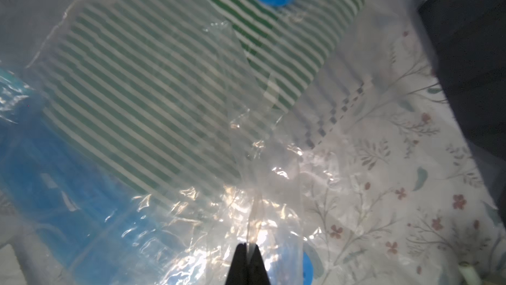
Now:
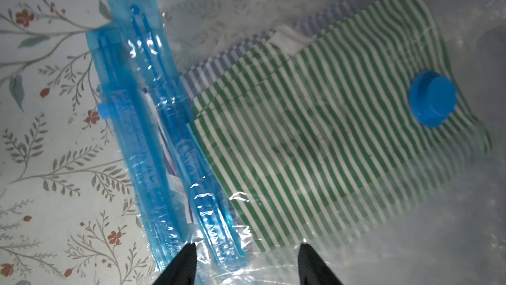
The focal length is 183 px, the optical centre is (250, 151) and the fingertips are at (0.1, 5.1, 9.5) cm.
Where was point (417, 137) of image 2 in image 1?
[273, 20]
